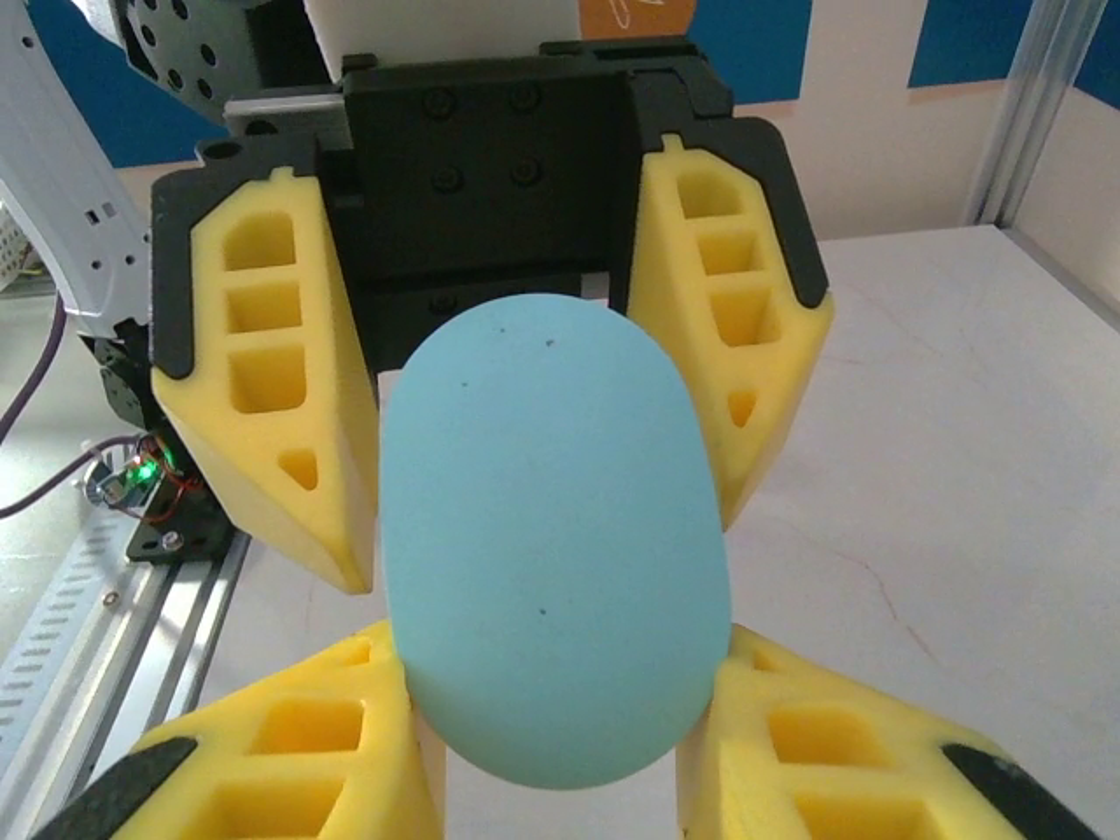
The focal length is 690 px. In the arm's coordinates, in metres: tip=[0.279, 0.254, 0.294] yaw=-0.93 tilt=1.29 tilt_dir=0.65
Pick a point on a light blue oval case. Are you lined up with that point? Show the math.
Light blue oval case: pixel (557, 590)
Spot straight below the gripper: (566, 666)
Gap right in the image ~ 0.000 m
Gap up in the image ~ -0.004 m
Image right, in the arm's axes = (cos(yaw), sin(yaw)) = (cos(-0.93), sin(-0.93)) = (0.598, -0.802)
Image up, in the arm's axes = (-sin(yaw), cos(yaw)) = (0.802, 0.598)
Move = gap right * image right + gap up * image up = 0.000 * (0.598, -0.802) + (-0.004) * (0.802, 0.598) = (-0.003, -0.002) m
New position = tip + move = (0.279, 0.254) + (-0.003, -0.002) = (0.276, 0.252) m
Length of the move = sqrt((-0.003)**2 + (-0.002)**2) = 0.004 m
Lined up (within 0.02 m)? 0.004 < 0.02, so yes
